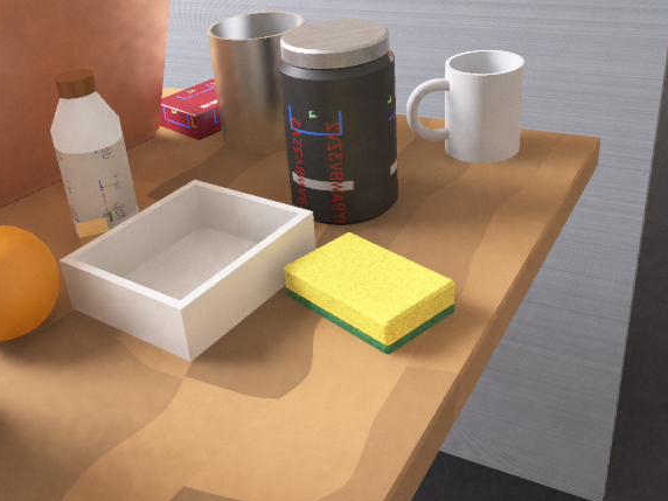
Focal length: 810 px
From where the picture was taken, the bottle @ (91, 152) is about 23.7 in away.
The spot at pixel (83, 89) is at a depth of 23.2 in.
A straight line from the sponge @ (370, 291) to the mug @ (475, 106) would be 9.8 in long.
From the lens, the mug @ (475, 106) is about 27.1 in away.
